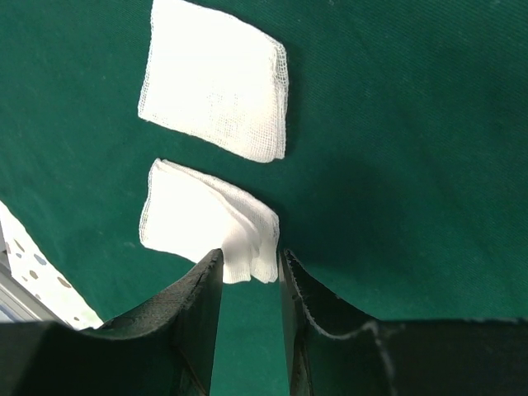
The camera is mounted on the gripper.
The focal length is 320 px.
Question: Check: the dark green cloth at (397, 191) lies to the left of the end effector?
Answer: no

